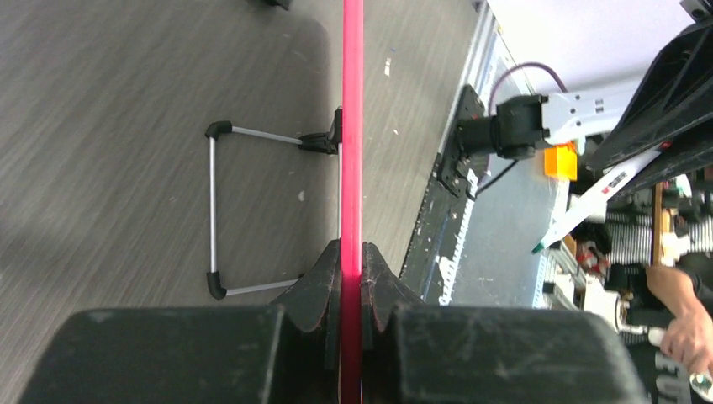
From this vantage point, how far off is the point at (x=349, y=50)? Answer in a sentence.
The point at (x=349, y=50) sits 0.112 m from the camera.
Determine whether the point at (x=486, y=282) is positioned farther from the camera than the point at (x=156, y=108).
yes
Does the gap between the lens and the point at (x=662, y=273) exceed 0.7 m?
yes
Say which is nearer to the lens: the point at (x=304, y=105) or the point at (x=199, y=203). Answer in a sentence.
Between the point at (x=304, y=105) and the point at (x=199, y=203), the one that comes first in depth is the point at (x=199, y=203).
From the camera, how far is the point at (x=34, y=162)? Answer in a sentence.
The depth at the point at (x=34, y=162) is 0.240 m.
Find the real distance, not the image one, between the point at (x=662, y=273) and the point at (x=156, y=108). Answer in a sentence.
The real-world distance between the point at (x=662, y=273) and the point at (x=156, y=108) is approximately 1.293 m.
